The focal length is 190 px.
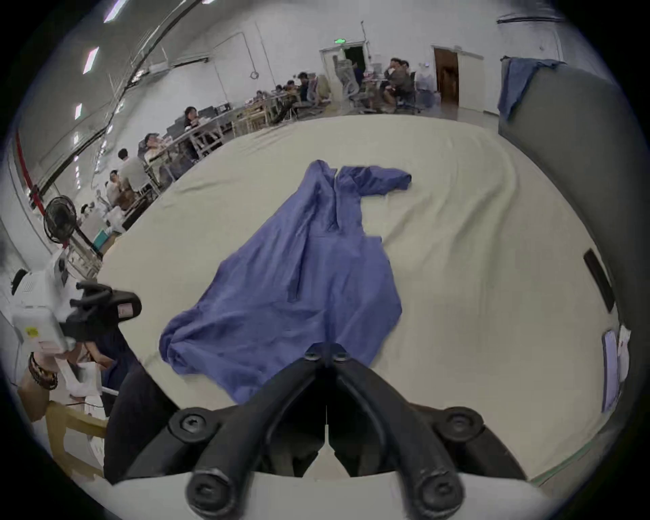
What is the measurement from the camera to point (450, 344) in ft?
0.59

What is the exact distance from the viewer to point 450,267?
240 millimetres

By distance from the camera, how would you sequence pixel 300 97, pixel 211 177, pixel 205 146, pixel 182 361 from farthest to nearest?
pixel 300 97 > pixel 205 146 > pixel 211 177 > pixel 182 361

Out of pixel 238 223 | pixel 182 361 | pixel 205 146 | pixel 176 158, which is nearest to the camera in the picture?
pixel 182 361

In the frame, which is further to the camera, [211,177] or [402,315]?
[211,177]

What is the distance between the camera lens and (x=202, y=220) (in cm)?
47.3

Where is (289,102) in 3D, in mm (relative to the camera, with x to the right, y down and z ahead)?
(-885, -3929, 3694)

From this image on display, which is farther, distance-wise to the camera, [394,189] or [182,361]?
[394,189]

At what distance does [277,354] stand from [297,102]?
205.85 inches

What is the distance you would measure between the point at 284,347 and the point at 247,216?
0.33 meters

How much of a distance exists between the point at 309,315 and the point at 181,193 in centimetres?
90.7

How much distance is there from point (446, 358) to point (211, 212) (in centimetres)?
62.4

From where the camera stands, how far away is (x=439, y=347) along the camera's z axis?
18.1cm

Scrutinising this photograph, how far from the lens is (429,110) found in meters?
3.36

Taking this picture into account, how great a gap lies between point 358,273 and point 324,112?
5251 millimetres

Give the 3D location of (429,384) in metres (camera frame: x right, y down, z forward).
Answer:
(0.113, 0.134, 0.160)

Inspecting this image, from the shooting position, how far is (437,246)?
26.7 cm

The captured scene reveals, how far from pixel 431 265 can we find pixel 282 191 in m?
0.38

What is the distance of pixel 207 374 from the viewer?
202 mm

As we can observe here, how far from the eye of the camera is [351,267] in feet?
0.85

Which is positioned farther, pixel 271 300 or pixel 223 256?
pixel 223 256

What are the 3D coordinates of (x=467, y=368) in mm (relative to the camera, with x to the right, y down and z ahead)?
(161, 123, 156)

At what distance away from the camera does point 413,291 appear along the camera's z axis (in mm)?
233
